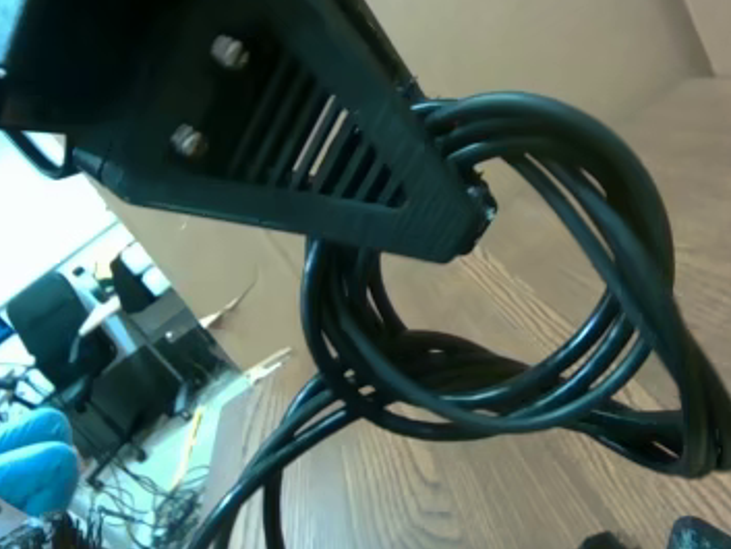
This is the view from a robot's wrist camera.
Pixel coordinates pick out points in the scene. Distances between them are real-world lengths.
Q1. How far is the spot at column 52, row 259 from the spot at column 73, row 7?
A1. About 371.6 centimeters, straight-line.

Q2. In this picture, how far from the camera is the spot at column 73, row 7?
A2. Maybe 13.1 centimeters.

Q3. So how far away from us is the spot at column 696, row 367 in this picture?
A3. Around 13.9 centimeters.

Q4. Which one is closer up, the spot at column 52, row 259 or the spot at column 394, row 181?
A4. That's the spot at column 394, row 181.

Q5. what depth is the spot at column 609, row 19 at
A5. The camera is 89.8 centimeters from the spot at column 609, row 19.

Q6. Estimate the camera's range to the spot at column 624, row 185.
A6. That's 13.5 centimeters.

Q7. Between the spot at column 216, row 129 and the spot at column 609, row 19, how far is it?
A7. Best guess: 88.7 centimeters.

